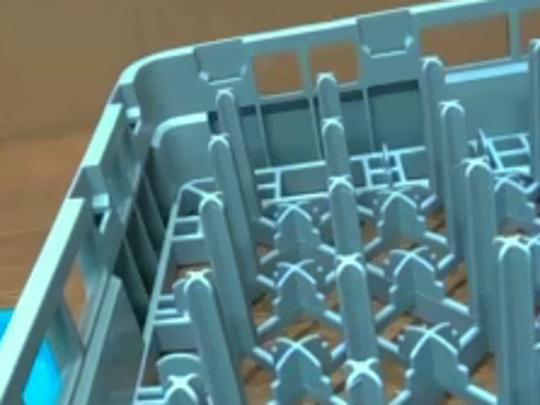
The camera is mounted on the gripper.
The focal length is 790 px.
If you measured straight from the point at <381, 229> to the point at <432, 15> with a ruler, what would you get? Tell me briefly.
Approximately 12.2 cm.
I want to know how far the point at <260, 195> is from the camera. Tell me briefly.
That's 46.8 cm.
Depth check: is the point at <432, 15> in front of the point at <170, 326> from the camera's point of view? (Y/N)
N
